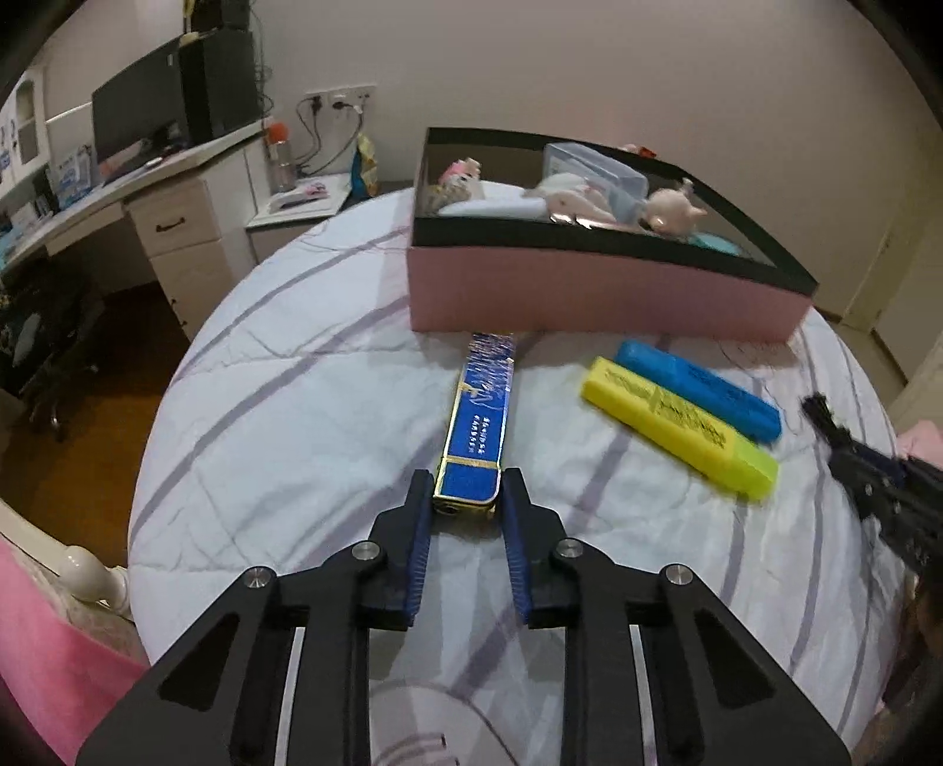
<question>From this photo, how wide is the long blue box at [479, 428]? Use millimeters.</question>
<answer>I'd say 20 millimeters.</answer>
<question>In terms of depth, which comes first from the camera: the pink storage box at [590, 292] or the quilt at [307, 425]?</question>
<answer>It looks like the quilt is nearer.</answer>
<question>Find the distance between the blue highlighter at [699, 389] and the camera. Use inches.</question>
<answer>The depth is 5.6 inches.</answer>
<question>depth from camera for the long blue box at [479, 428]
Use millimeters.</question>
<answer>About 128 millimeters.</answer>
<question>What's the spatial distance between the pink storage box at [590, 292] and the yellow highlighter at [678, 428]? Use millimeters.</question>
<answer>Just about 76 millimeters.</answer>
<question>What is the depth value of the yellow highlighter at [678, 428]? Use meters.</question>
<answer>I'd estimate 0.128 meters.</answer>
